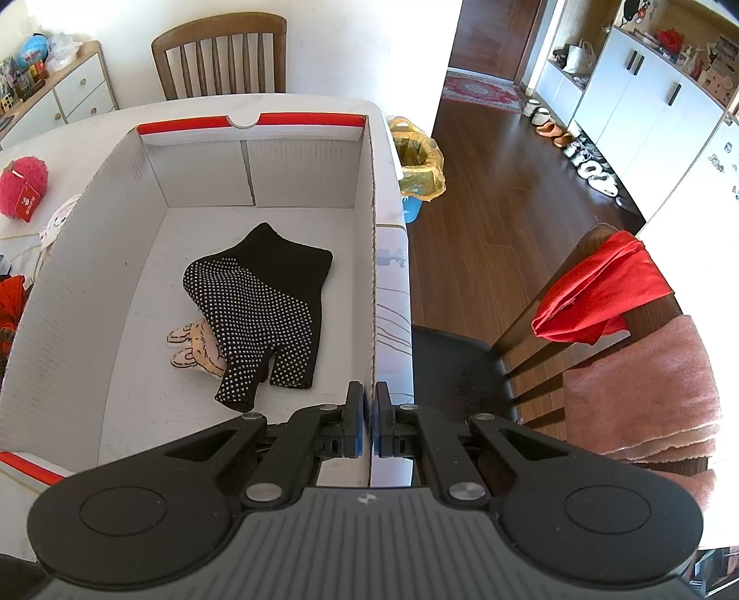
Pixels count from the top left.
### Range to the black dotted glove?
25.4 cm.

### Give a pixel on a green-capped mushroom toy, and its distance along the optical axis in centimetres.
I can't tell, because I don't see any green-capped mushroom toy.

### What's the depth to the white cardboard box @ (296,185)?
29.0 cm.

